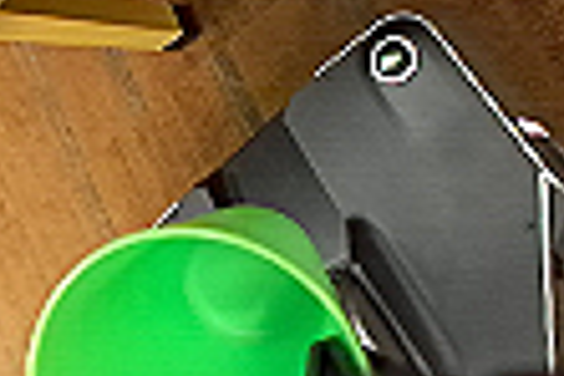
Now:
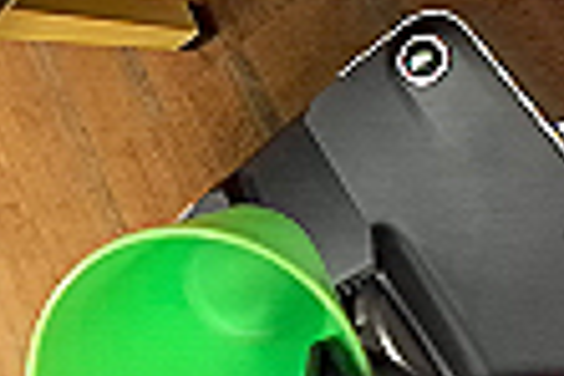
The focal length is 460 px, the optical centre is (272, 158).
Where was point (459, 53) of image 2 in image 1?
[428, 54]
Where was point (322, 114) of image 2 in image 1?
[301, 113]
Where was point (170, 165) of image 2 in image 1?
[154, 164]
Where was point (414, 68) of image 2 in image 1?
[384, 68]
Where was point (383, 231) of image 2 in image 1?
[358, 225]
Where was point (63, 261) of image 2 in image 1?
[49, 261]
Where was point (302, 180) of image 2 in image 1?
[282, 177]
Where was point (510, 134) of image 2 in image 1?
[474, 132]
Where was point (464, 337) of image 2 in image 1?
[434, 325]
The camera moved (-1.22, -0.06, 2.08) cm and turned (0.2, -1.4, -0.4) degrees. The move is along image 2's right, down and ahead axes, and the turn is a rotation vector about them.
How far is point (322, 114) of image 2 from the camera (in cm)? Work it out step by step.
Same point in image 1: (301, 113)
Lens distortion: small
Without the rotation = (301, 113) rotated by (-0.2, 1.4, 0.4) degrees = (313, 115)
Disparity in x = 313 − 322 = -9 px, too small to triangulate
Depth ≈ 58.9 cm
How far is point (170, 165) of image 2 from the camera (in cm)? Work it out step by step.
Same point in image 1: (154, 164)
Lens distortion: small
Without the rotation = (154, 164) rotated by (-0.2, 1.4, 0.4) degrees = (166, 165)
Disparity in x = 166 − 170 = -4 px, too small to triangulate
Depth ≈ 115.8 cm
